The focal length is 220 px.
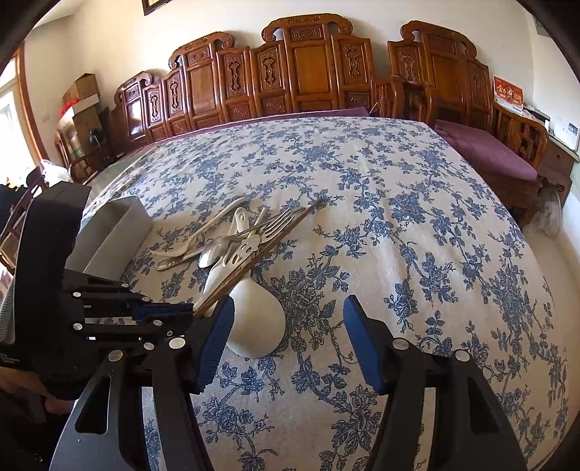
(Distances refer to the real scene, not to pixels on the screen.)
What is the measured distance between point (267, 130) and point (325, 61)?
0.843m

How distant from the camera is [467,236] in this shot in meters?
0.204

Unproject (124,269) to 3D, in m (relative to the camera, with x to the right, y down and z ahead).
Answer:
(-0.224, 0.034, 0.244)

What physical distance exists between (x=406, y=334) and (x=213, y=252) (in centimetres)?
20.2

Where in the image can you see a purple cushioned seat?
[489, 152]

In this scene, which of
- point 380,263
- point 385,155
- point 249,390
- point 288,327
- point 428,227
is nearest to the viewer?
point 249,390

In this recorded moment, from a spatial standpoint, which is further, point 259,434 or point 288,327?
point 288,327

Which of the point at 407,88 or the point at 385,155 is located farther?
the point at 407,88

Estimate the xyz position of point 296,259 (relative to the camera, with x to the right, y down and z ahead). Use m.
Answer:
(0.008, 0.015, 0.221)

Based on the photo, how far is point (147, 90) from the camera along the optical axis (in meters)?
1.146

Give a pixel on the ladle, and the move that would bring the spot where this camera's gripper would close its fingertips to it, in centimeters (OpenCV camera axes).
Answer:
(253, 322), offset (-2.7, 2.1, 2.8)

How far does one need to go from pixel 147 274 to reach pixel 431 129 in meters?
0.718

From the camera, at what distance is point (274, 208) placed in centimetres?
28.5

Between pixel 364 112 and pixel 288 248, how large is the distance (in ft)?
3.462

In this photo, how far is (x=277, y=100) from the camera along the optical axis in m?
1.104

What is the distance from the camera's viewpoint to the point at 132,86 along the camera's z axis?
1116 millimetres

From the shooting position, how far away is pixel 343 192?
0.955ft

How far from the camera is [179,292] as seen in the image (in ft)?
0.693

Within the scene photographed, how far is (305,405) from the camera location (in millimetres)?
125
